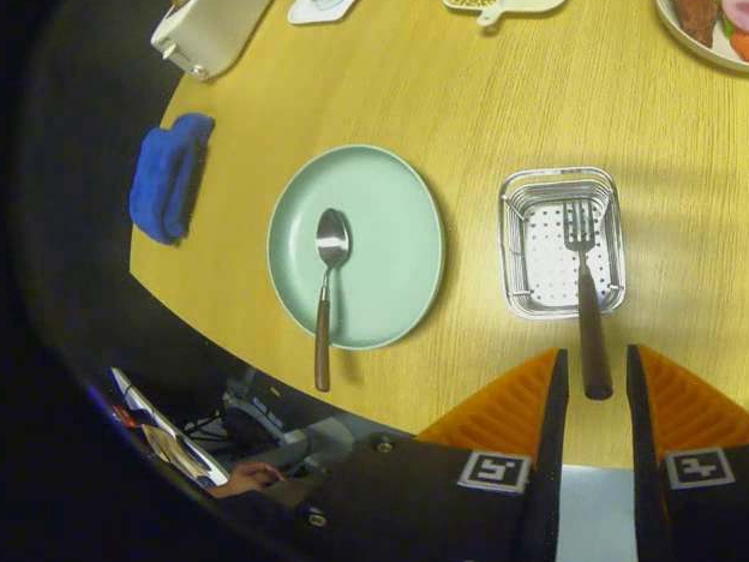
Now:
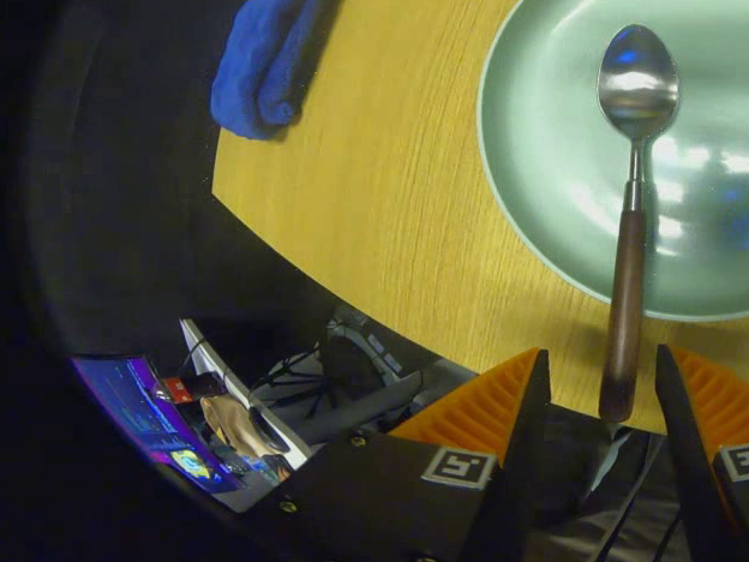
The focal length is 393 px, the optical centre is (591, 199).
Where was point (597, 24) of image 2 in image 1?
[319, 204]
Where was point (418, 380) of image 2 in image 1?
[305, 442]
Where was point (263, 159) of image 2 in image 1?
[167, 258]
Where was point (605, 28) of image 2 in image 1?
[321, 207]
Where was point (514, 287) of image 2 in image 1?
[297, 338]
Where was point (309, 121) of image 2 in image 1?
[193, 236]
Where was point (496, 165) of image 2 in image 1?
[278, 276]
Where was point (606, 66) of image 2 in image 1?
[317, 228]
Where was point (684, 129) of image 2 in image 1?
[353, 259]
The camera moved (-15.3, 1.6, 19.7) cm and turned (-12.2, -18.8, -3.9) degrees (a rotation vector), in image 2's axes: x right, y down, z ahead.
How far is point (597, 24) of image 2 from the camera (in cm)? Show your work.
Match in image 1: (319, 204)
Lens distortion: too large to triangulate
Depth by eye ≈ 18.9 cm
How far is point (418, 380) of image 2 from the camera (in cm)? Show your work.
Match in image 1: (305, 442)
Lens distortion: too large to triangulate
Depth by eye ≈ 114.4 cm
